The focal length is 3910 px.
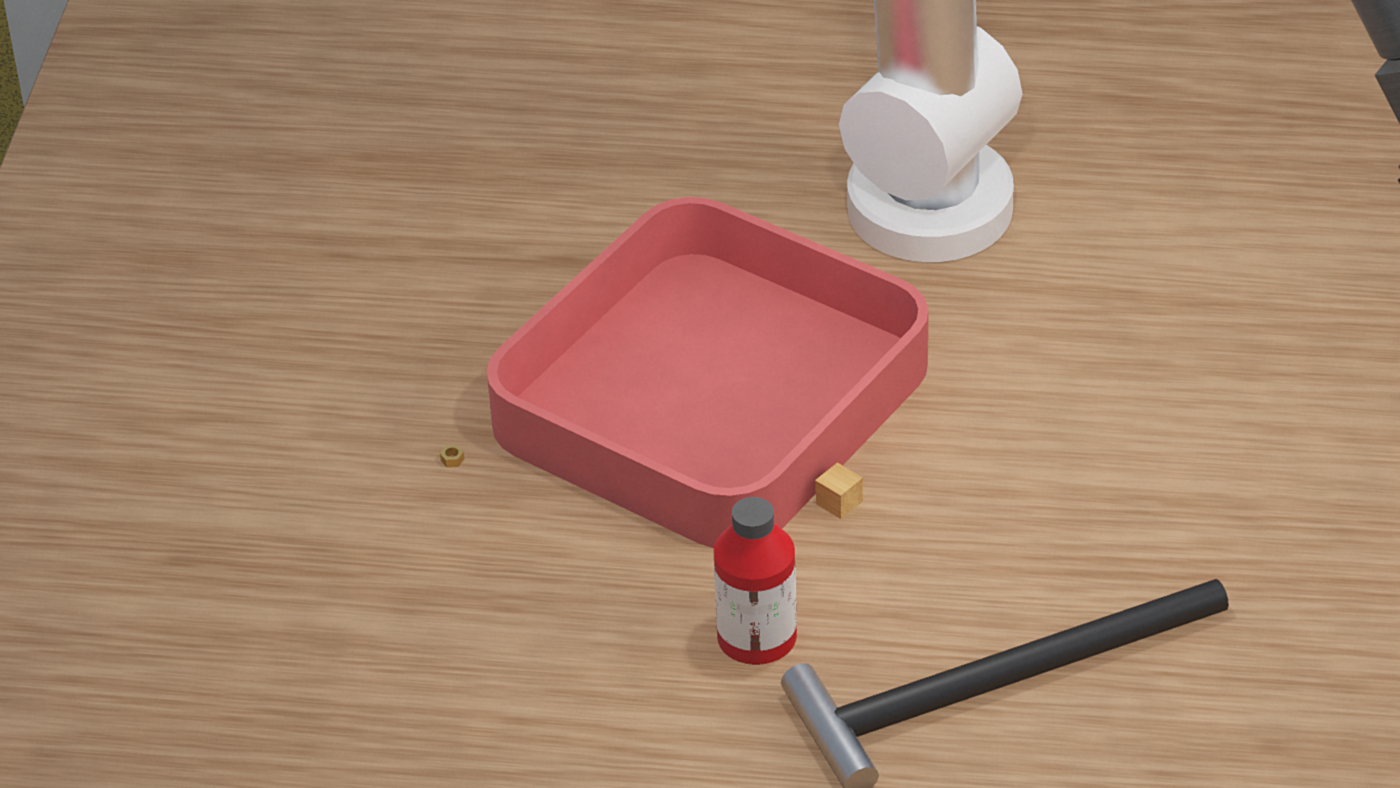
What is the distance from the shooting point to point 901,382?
303.3cm

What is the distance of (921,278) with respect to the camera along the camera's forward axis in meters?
3.16

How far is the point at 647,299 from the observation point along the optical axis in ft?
10.32

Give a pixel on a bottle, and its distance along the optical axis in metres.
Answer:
(755, 586), 2.794 metres

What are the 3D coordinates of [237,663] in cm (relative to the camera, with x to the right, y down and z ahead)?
(-33.9, 19.8, 286.7)

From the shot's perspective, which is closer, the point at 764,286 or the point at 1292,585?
the point at 1292,585

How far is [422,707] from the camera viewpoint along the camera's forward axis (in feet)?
9.28

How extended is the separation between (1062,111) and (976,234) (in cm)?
20.5

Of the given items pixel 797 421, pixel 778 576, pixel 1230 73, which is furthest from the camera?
pixel 1230 73

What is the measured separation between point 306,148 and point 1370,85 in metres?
0.90

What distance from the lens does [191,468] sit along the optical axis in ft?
9.91

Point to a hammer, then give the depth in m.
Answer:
(978,677), 2.801 m

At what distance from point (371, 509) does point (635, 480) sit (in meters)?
0.21

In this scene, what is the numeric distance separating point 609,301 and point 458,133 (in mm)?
269

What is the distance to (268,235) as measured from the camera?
3.22 meters

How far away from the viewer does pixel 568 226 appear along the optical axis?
3.22 m

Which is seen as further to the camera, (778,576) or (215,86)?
(215,86)

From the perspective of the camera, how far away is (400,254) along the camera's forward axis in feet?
10.50

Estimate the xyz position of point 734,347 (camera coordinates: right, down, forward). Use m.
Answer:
(0.027, -0.037, 3.099)
